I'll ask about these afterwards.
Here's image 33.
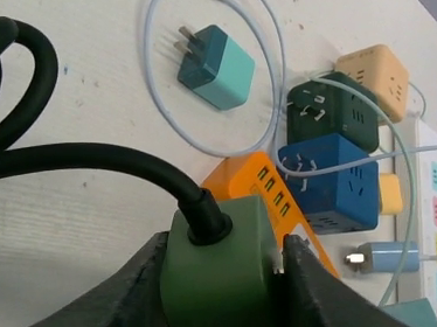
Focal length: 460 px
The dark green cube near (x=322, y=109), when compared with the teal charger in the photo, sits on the right.
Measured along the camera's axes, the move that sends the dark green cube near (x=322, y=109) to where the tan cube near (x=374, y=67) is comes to 5 cm to the right, 4 cm up and 5 cm forward.
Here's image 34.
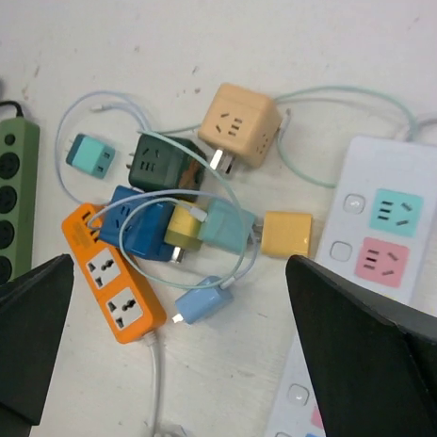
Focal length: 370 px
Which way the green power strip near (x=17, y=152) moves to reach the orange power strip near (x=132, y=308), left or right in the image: right.
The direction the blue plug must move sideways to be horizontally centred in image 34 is right.
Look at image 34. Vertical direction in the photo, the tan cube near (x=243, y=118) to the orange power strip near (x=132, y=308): down.
